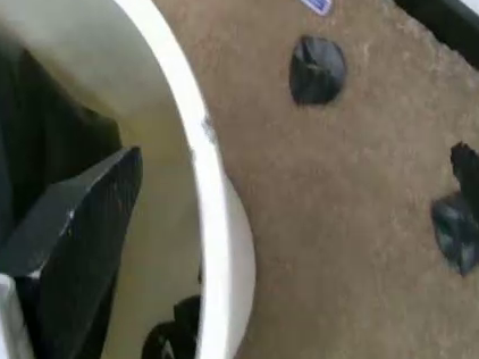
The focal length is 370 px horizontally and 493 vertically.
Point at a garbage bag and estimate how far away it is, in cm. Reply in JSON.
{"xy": [318, 71], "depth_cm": 42.8}
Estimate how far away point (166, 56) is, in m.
0.155
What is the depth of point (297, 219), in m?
0.409
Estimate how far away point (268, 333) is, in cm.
39.2
